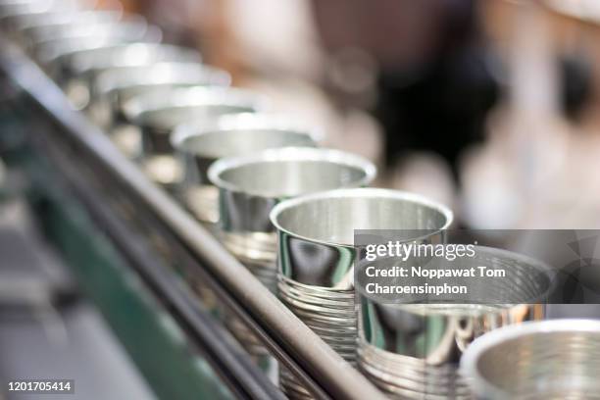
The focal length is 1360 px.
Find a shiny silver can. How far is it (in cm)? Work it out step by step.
Pixel: (230, 144)
Opposite edges: (181, 185), (291, 119)
Size in pixels = √((291 − 181)² + (185 − 119)²) = 128 px
Real size ≈ 6.2 cm
Depth = focal length × real size ÷ size in pixels = 1360 × 6.2 ÷ 128 = 65.9 cm
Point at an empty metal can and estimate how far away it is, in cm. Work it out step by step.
Pixel: (271, 188)
Opposite edges: (222, 231), (349, 153)
Size in pixels = √((349 − 222)² + (231 − 153)²) = 149 px
Real size ≈ 6.4 cm
Depth = focal length × real size ÷ size in pixels = 1360 × 6.4 ÷ 149 = 58.4 cm
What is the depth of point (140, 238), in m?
0.684
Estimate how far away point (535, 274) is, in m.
0.466
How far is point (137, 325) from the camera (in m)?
0.709
